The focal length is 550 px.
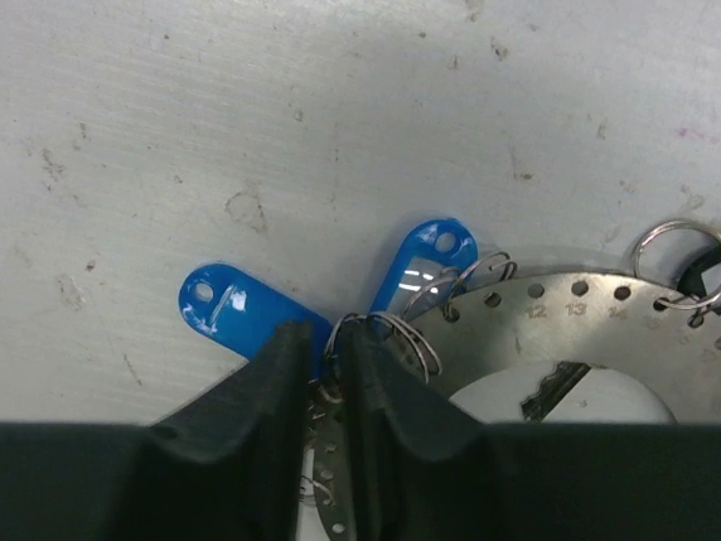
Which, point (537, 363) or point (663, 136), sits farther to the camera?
point (537, 363)

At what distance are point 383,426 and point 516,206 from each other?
3.50 inches

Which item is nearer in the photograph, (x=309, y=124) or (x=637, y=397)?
(x=309, y=124)

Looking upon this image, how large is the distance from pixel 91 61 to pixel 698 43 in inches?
5.78

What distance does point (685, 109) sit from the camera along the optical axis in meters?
0.138

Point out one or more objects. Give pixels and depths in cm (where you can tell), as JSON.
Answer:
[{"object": "silver key", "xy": [555, 387], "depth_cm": 16.8}, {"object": "keyring", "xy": [586, 314]}]

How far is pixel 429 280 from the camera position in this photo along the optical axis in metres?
0.151

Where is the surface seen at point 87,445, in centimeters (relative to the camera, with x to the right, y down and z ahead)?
(-1.7, 1.1, 3.2)

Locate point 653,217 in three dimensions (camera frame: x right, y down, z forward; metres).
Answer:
(0.078, -0.014, 0.149)

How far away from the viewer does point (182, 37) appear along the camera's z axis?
5.07 inches

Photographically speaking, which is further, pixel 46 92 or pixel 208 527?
pixel 46 92

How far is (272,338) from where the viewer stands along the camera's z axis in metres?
0.124

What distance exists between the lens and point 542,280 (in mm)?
145

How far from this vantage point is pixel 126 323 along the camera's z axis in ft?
0.518

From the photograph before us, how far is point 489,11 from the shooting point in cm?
12.8

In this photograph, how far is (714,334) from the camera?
0.152 m

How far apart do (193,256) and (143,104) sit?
0.042 metres

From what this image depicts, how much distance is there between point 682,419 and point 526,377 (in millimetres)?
47
